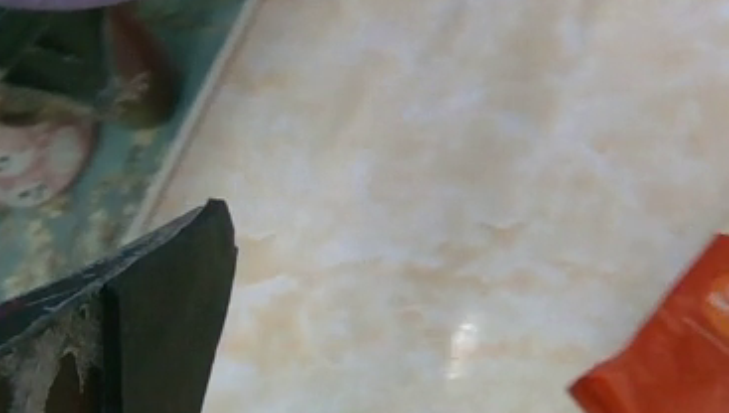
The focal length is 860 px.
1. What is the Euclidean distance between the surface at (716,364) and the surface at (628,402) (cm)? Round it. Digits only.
4
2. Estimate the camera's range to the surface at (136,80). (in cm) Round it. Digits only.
52
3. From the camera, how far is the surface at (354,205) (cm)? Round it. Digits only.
47
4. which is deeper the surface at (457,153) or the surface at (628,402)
surface at (457,153)
